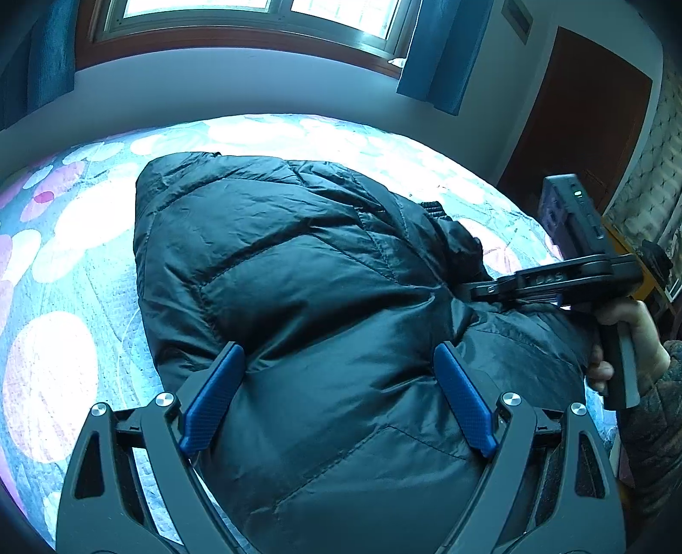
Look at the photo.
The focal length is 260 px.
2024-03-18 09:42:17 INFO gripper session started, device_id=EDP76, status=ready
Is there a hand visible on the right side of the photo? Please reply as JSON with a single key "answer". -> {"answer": "yes"}
Estimate the real-world distance between the black quilted puffer jacket at (297, 264) and point (304, 178). Reply in plain English. -> I'd say 7.9 centimetres.
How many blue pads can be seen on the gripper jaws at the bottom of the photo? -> Two blue pads
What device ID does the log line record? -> The log line records the device ID EDP76.
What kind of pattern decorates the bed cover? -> The bed cover has a pattern of round, overlapping spots in pale and pinkish tones on a light blue background.
Point (469, 137) is how far from the camera? Reply in plain English. -> Maybe 140.4 centimetres.
